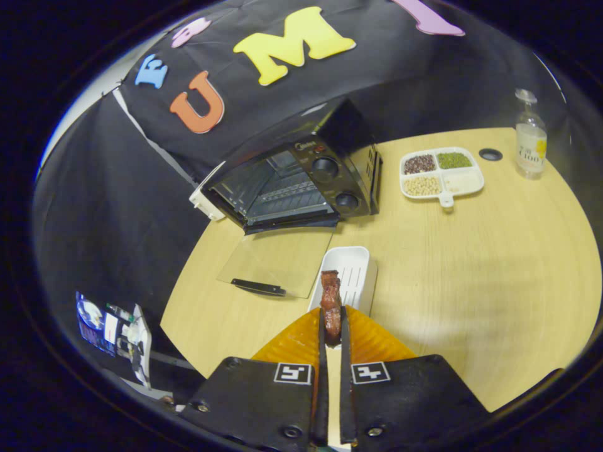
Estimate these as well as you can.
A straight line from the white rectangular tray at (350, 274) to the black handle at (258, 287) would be 6.3 in long.
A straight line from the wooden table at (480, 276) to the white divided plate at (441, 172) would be 9.0 in long.
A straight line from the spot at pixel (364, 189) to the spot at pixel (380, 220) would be 3.0 in long.
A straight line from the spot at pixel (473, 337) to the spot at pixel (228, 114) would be 38.2 in long.
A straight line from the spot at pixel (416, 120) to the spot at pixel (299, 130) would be 17.5 in long.
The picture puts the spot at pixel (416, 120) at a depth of 18.1 in.
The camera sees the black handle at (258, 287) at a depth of 13.0 in.
